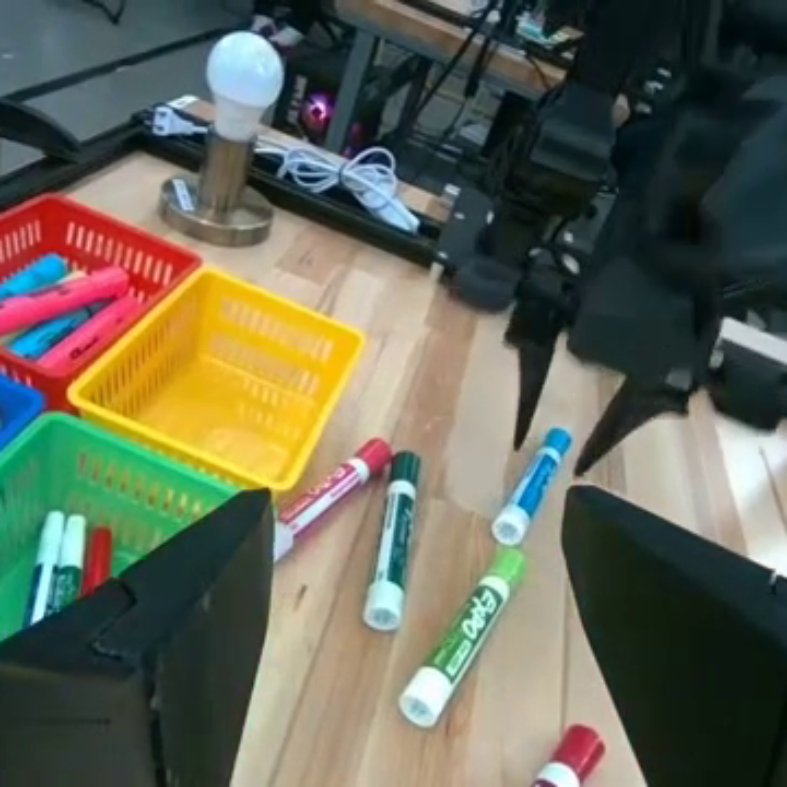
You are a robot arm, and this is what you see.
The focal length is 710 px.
Prompt: To slide the red marker near (368, 462) away from the pink marker near (42, 304), which way do I push it, left or right, from the camera's view?
Response: right

Prompt: Dragging the mouse pointer from the pink marker near (42, 304) to the red marker near (368, 462) in this image, which way would it move, right or left?
Response: right

Prompt: Reading the picture upward from its lower edge, which comes last, the pink marker near (42, 304) or the red marker near (368, 462)?
Response: the pink marker

Prompt: Scanning the photo from top to bottom, which of the red marker near (368, 462) or the pink marker near (42, 304) would you reach first?
Response: the pink marker

